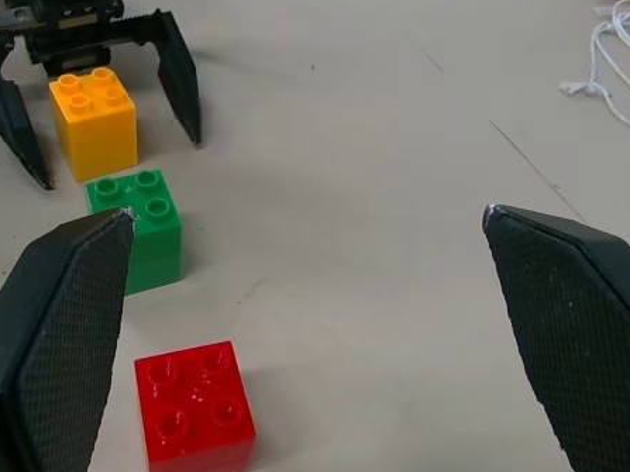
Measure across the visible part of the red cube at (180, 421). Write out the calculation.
Actual size ≈ 3.2 cm
Edges: (142, 430), (250, 407)
Size in pixels = √((250 - 142)² + (430 - 407)²) = 110 px
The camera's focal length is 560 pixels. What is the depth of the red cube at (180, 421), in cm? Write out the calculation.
Depth = focal length × actual size / size in pixels = 560 × 3.2 / 110 = 16.3 cm
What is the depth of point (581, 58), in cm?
41.6
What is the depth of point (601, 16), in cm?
47.3
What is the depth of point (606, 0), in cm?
49.9
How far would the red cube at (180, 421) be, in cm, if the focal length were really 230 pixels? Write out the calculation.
Depth = focal length × actual size / size in pixels = 230 × 3.2 / 110 = 6.7 cm
